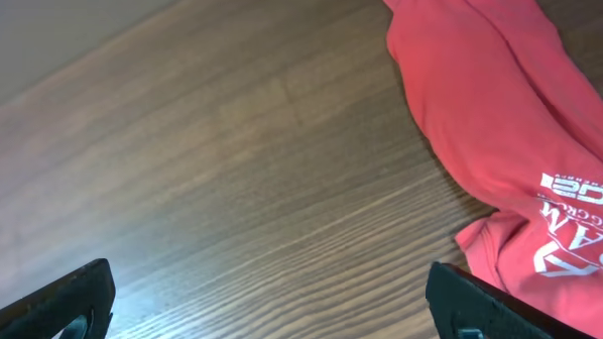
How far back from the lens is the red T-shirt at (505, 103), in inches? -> 12.7
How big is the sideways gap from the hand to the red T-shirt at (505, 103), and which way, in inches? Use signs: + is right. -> 8.9
